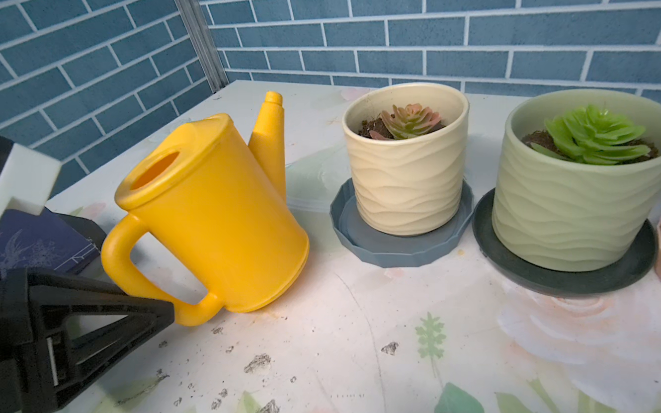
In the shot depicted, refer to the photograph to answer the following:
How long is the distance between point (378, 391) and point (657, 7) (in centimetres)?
49.6

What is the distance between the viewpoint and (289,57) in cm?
71.7

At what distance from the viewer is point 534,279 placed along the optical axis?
25.4cm

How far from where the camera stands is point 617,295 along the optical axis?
239 mm

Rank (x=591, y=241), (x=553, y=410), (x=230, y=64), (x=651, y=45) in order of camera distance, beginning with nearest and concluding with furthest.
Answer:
(x=553, y=410) → (x=591, y=241) → (x=651, y=45) → (x=230, y=64)

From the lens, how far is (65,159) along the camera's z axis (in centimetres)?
63.3

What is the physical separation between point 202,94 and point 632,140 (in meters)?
0.79

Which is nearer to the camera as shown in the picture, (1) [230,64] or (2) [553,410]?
(2) [553,410]

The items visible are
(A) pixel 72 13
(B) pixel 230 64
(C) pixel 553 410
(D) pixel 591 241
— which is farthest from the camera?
(B) pixel 230 64

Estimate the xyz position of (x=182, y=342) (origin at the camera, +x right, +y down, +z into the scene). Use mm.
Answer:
(-128, 111, 283)

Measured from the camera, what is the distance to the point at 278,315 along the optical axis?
0.29 metres

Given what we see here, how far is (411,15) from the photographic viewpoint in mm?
547

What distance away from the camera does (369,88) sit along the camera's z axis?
2.098ft

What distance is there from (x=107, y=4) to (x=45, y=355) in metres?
0.66

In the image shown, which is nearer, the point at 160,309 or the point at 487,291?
the point at 160,309

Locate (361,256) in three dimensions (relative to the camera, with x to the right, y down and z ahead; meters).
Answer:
(0.030, 0.045, 0.312)

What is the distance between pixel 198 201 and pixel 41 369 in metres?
0.12

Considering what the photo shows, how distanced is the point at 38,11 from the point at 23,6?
1.8 centimetres

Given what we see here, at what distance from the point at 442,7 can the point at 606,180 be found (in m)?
0.41

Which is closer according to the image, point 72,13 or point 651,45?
point 651,45

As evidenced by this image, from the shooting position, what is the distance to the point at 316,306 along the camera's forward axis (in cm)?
28.5

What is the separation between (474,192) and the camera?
355mm

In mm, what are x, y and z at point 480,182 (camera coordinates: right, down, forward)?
(164, -22, 365)
